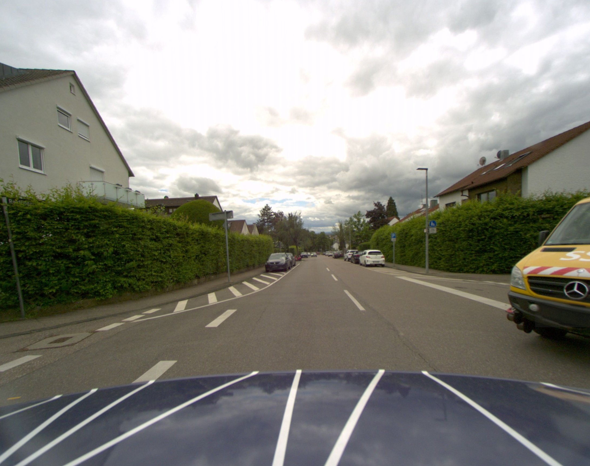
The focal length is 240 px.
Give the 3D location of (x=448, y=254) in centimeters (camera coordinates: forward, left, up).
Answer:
(1419, -911, -129)

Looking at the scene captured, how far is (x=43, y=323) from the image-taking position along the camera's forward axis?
19.4 feet

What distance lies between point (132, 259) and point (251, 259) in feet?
47.1

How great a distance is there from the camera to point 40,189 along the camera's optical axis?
12875 mm

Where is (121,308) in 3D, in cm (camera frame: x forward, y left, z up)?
(753, 531, -232)

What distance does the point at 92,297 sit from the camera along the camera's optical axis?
6942 mm

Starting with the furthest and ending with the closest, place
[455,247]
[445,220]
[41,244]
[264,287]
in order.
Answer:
[445,220] → [455,247] → [264,287] → [41,244]

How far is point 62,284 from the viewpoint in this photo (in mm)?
6412

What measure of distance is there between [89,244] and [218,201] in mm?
39125

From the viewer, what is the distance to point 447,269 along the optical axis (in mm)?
14400

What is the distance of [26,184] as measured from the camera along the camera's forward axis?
12.2 m

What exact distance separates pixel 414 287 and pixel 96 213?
11348 mm

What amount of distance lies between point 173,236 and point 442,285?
1142cm

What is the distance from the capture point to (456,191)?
26267 millimetres

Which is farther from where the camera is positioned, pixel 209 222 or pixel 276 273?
pixel 276 273

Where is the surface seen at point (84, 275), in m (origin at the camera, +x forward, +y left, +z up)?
(6.62, 5.61, -1.15)

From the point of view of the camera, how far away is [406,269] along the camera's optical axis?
62.1 feet

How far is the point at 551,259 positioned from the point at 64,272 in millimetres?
10479

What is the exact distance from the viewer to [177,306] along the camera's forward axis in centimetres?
785

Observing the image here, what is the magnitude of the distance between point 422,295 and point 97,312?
9.91 metres

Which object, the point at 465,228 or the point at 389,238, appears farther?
the point at 389,238

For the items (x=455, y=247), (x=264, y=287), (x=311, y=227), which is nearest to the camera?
(x=264, y=287)

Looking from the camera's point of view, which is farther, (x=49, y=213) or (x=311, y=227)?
(x=311, y=227)
